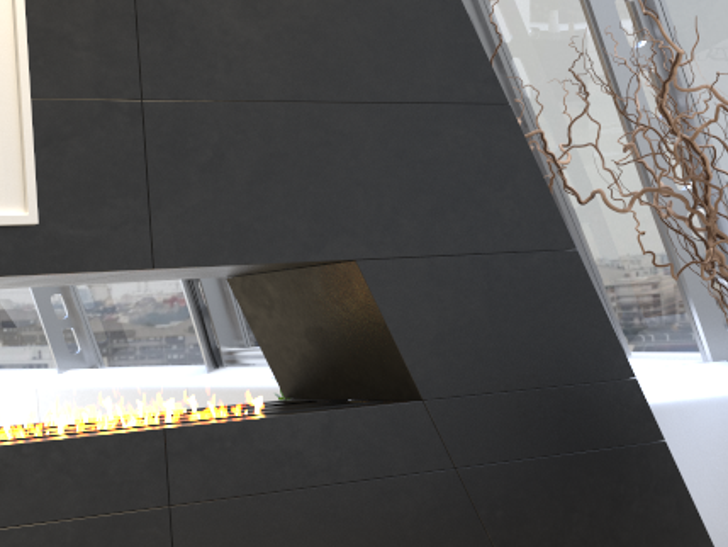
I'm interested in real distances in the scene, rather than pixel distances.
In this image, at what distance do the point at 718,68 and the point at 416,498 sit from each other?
103 inches

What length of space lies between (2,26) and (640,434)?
229 centimetres

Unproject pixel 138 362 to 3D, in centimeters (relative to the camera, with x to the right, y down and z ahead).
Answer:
(-63, 25, 416)

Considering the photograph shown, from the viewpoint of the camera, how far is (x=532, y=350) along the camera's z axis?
4.46 metres

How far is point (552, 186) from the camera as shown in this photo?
5784 mm

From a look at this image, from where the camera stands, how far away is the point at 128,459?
3.72 meters

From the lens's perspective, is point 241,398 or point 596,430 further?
point 596,430

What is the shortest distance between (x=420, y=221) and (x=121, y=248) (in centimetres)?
93

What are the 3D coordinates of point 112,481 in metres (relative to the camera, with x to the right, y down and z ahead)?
(-0.62, 0.51, 3.69)

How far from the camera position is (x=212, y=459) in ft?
12.6

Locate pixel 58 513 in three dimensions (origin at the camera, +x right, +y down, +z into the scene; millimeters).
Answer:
(-738, 581, 3610)

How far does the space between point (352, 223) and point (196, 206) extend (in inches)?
19.0

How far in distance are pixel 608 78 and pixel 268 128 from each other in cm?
217

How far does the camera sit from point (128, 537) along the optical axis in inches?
146

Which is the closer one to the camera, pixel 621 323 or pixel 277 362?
pixel 277 362

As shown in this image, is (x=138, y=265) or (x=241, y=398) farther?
(x=241, y=398)

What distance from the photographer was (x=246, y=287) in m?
4.37

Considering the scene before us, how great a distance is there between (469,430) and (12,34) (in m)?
1.70

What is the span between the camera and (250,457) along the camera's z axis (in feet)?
12.9

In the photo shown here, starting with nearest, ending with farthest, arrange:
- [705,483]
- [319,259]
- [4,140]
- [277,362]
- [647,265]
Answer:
[4,140] < [319,259] < [277,362] < [705,483] < [647,265]

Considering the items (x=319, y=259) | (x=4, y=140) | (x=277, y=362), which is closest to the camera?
(x=4, y=140)

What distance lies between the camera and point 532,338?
447 centimetres

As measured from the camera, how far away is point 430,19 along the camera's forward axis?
4.34 m
